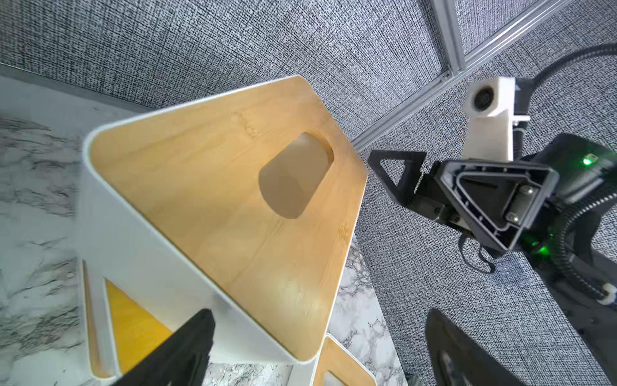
The surface at x=314, y=255 or the surface at x=154, y=228: which one is farther away from the camera? surface at x=314, y=255
How far from the camera would you say the surface at x=561, y=207 is, in inches? A rough figure will do. Leave out the unit. 8
Relative to the camera, is the surface at x=460, y=164 farther off than the surface at x=138, y=183? True or false? true
Which sits in front relative to the camera, the surface at x=372, y=48 or the surface at x=103, y=44? surface at x=103, y=44
